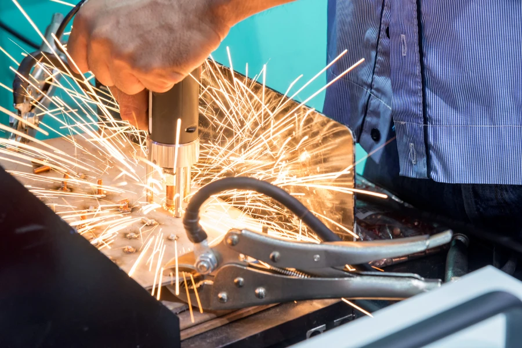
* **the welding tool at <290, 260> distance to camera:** 65 cm
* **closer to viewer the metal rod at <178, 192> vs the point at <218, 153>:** the metal rod at <178, 192>
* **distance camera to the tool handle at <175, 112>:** 74 cm
